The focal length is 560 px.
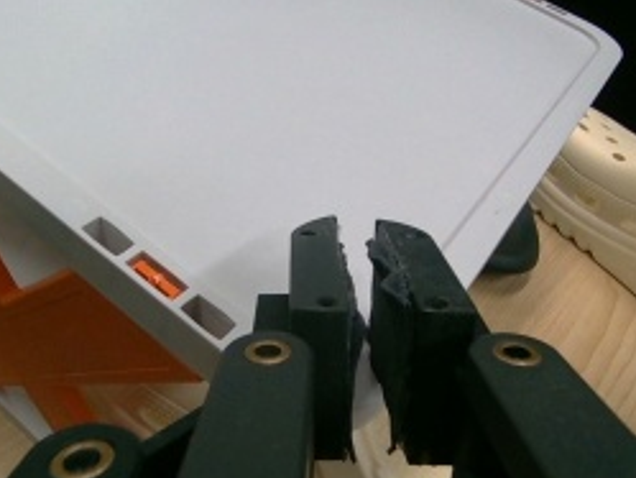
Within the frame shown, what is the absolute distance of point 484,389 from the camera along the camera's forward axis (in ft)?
0.223

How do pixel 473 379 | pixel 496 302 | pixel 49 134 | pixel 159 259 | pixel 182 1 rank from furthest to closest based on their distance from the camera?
pixel 496 302
pixel 182 1
pixel 49 134
pixel 159 259
pixel 473 379

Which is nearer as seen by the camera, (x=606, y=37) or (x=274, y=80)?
(x=274, y=80)

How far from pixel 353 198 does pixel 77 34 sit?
92 millimetres

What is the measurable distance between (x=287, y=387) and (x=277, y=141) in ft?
0.288

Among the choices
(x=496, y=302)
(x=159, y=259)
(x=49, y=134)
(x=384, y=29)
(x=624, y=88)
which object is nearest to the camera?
(x=159, y=259)

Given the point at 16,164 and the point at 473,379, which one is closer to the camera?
the point at 473,379

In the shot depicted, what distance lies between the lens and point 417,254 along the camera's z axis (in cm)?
9.3

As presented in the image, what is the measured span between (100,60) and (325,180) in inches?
2.72

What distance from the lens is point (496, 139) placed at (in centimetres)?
17.2

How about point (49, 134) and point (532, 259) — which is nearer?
point (49, 134)

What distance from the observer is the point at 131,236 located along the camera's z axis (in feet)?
0.319

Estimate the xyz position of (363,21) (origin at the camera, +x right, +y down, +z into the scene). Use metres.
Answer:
(0.017, -0.079, 0.205)

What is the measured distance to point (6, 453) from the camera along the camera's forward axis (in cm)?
23.1

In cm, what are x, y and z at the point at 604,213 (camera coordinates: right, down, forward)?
(20.9, -1.8, 41.2)

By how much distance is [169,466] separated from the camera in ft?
0.213

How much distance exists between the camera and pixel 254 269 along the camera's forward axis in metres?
0.102

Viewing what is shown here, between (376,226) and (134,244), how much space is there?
45mm

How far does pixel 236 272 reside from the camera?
10.0 cm

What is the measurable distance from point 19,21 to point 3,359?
11.4 centimetres

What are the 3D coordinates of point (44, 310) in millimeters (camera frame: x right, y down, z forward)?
(-72, 19, 142)

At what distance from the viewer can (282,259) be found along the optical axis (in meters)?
0.105
